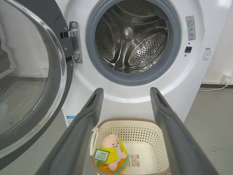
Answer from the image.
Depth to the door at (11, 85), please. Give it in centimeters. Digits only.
28.0
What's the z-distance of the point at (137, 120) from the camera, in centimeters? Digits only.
55.8
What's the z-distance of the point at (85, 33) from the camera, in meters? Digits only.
0.411
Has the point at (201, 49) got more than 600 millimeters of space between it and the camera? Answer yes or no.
no
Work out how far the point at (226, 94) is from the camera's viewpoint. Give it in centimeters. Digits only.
98.3
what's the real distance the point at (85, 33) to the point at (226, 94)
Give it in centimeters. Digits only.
129.4
